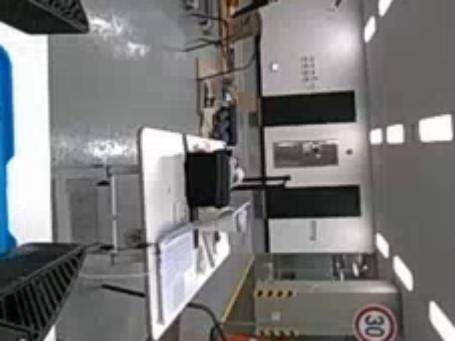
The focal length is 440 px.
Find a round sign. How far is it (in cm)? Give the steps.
Position in the image: (373, 325)
Edges: (356, 330), (394, 321)
Span in pixels = √((394 − 356)² + (330 − 321)²) = 39 px
True span ≈ 45.4 cm
Distance from the camera = focal length × true span / span in pixels = 440 × 45.4 / 39 = 512.2 cm
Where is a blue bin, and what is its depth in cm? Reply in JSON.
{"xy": [3, 101], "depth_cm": 45.4}
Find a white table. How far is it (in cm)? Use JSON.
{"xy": [31, 101], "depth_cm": 62.5}
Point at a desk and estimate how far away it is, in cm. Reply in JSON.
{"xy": [159, 163], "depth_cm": 133.2}
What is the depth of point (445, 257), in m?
4.881
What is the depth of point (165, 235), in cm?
132.7
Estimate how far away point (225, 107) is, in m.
5.649
